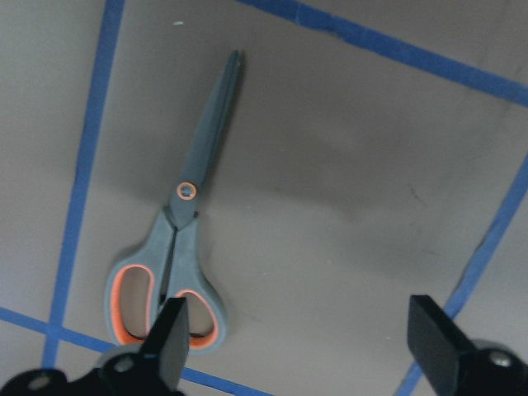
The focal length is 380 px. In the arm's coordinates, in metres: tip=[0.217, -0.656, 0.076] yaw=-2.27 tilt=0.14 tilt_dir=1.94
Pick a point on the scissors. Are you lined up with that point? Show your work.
Scissors: at (167, 256)
Where the gripper would land: (295, 265)
Gap right in the image ≈ -0.074 m
Gap up in the image ≈ 0.011 m
Image right, in the arm's axes = (cos(yaw), sin(yaw)) = (cos(-2.27), sin(-2.27)) = (-0.644, -0.765)
Image up, in the arm's axes = (-sin(yaw), cos(yaw)) = (0.765, -0.644)
Move = gap right × image right + gap up × image up = -0.074 × (-0.644, -0.765) + 0.011 × (0.765, -0.644) = (0.056, 0.050) m
New position = tip + move = (0.217, -0.656) + (0.056, 0.050) = (0.273, -0.606) m
Length of the move = √(0.056² + 0.050²) = 0.075 m
Lined up (within 0.02 m)? 0.075 ≥ 0.02, so no
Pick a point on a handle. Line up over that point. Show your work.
Handle: at (187, 280)
Where the gripper would land: (295, 265)
Gap right in the image ≈ -0.063 m
Gap up in the image ≈ -0.005 m
Image right, in the arm's axes = (cos(yaw), sin(yaw)) = (cos(-2.27), sin(-2.27)) = (-0.644, -0.765)
Image up, in the arm's axes = (-sin(yaw), cos(yaw)) = (0.765, -0.644)
Move = gap right × image right + gap up × image up = -0.063 × (-0.644, -0.765) + (-0.005) × (0.765, -0.644) = (0.037, 0.051) m
New position = tip + move = (0.217, -0.656) + (0.037, 0.051) = (0.254, -0.605) m
Length of the move = √(0.037² + 0.051²) = 0.063 m
Lined up to begin with (within 0.02 m)? 0.063 ≥ 0.02, so no
